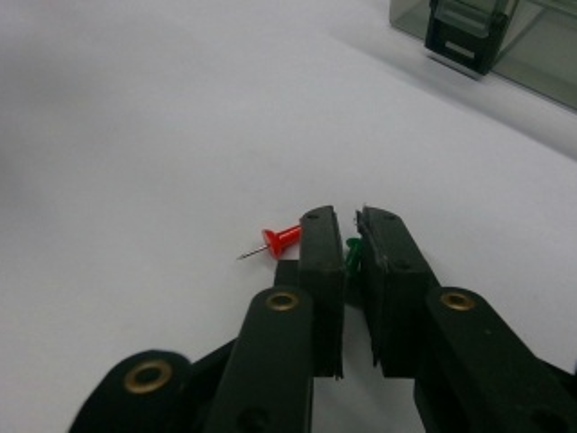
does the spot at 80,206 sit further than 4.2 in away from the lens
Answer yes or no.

yes

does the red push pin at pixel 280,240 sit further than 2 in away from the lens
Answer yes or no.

yes

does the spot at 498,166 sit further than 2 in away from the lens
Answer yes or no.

yes

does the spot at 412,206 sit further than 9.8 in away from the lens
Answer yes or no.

no

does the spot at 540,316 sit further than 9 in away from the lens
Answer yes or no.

no

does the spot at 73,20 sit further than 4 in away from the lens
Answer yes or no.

yes

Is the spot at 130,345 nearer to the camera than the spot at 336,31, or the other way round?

the spot at 130,345

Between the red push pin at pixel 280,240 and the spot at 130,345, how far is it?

2 in

